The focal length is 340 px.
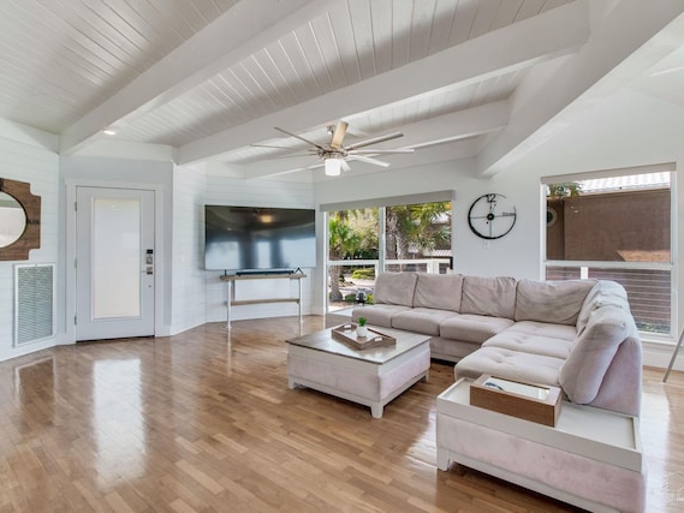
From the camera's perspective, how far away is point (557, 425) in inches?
67.7

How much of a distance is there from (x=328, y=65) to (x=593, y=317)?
8.79 feet

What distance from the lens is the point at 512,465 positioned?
1.77 meters

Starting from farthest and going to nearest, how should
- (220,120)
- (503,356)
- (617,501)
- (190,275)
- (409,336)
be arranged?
(190,275) → (220,120) → (409,336) → (503,356) → (617,501)

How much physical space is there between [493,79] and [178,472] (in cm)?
380

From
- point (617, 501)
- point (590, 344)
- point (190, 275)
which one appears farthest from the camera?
point (190, 275)

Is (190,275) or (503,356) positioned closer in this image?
(503,356)

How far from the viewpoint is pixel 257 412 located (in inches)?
105

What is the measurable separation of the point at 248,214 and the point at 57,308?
2.88 metres

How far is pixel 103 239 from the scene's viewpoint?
15.7 ft

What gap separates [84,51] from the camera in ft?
8.57

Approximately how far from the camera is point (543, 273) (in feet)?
14.5

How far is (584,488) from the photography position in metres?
1.58

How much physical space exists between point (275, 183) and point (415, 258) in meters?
2.87

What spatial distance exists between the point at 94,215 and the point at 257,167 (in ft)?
8.14

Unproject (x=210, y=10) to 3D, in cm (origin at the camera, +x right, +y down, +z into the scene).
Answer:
(-83, -156, 217)

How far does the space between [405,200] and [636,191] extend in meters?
2.80

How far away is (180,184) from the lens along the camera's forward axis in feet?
17.3

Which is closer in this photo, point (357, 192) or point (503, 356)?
point (503, 356)

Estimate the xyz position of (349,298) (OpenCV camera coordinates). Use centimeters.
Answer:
(14, 80, 653)

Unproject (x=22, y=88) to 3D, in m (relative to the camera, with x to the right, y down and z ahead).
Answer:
(-3.03, -1.59, 3.27)

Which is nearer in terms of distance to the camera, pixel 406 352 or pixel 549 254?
pixel 406 352

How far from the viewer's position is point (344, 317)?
485cm
